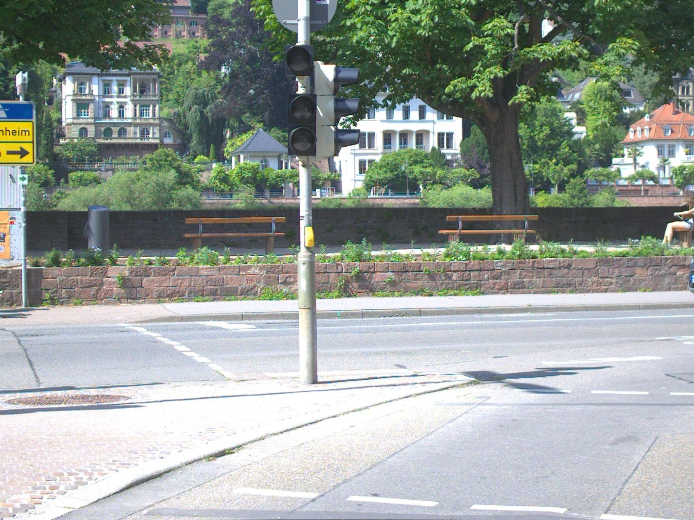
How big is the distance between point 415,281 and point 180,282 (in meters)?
4.43

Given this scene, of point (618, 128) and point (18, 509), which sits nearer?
point (18, 509)

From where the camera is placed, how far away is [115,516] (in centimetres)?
805

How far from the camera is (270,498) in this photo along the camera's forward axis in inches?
338

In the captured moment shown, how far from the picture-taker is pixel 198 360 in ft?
53.7

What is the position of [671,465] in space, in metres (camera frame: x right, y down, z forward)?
(2.16, 1.36, 9.89)

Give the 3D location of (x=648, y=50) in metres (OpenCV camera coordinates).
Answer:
(6.62, -4.56, 32.68)

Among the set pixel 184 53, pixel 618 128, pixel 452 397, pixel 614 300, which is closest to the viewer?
pixel 452 397

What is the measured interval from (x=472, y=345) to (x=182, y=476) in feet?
30.9

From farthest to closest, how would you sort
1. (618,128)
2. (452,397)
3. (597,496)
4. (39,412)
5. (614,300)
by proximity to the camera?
(618,128), (614,300), (452,397), (39,412), (597,496)

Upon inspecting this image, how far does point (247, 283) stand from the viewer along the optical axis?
26.9 meters

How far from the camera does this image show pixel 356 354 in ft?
55.3

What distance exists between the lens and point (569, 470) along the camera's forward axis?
9.57 m

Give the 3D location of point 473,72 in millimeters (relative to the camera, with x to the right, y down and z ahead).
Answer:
(2826, -4185, 33282)

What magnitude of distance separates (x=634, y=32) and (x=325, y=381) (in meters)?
20.8

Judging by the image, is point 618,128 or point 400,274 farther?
point 618,128

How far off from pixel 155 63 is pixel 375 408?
19.1 meters

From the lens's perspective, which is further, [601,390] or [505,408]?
[601,390]

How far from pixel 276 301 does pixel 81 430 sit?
16093 millimetres

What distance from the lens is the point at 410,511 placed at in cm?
828

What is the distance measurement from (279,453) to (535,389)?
14.4 feet

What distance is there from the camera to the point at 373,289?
90.3 ft

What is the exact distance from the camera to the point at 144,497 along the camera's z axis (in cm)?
854
